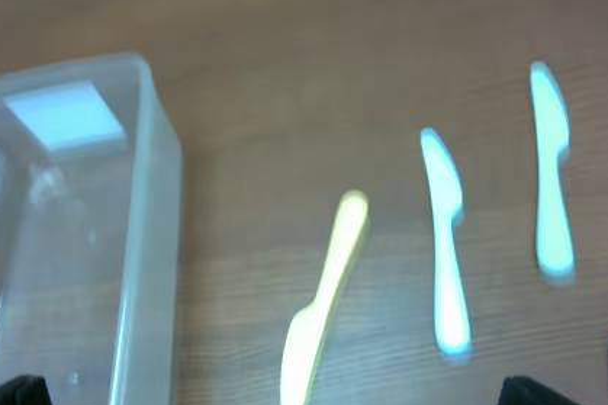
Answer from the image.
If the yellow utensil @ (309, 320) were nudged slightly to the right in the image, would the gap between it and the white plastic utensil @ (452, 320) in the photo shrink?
yes
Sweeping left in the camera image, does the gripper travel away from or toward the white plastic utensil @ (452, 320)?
away from
